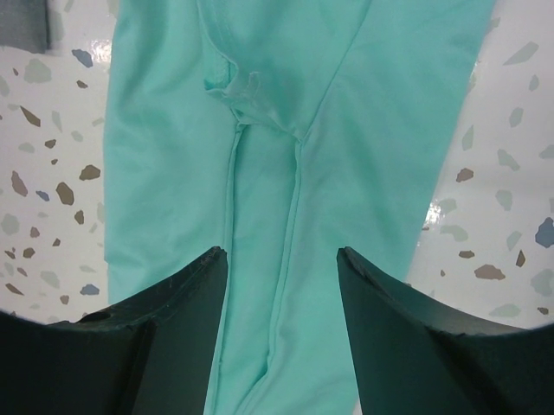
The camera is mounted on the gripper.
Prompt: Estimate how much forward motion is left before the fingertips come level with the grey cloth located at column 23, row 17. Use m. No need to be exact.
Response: Approximately 0.14m

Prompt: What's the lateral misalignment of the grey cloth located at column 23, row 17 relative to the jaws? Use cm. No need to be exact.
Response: 16cm to the left

